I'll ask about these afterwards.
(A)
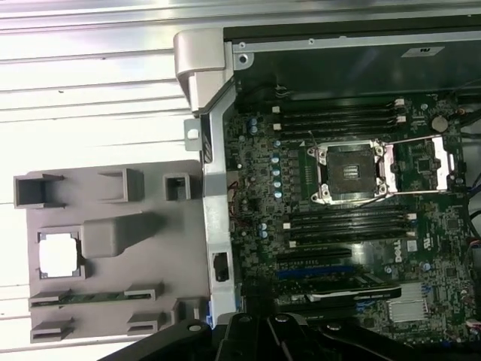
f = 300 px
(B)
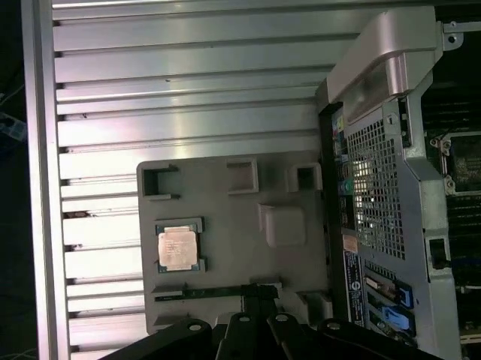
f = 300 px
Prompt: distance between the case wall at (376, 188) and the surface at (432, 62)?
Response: 104 millimetres

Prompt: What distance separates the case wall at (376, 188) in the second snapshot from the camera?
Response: 256 millimetres

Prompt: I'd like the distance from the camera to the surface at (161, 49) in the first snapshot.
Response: 382 millimetres

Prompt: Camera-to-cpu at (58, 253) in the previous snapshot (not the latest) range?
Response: 347 millimetres

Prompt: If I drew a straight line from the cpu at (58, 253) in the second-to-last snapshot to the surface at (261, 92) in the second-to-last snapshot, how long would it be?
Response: 301 millimetres

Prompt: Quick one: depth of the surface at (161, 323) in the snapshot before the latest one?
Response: 353 millimetres

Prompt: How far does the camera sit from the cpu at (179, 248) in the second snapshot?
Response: 337 millimetres

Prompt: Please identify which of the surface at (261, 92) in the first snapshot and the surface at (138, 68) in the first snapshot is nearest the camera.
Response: The surface at (261, 92) in the first snapshot

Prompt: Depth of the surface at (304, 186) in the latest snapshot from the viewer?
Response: 346 millimetres

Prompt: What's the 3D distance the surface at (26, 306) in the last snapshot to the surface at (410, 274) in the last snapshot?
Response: 1400 millimetres

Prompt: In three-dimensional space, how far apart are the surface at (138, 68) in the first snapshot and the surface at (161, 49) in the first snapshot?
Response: 40 millimetres

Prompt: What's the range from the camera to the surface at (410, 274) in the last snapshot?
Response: 213 millimetres

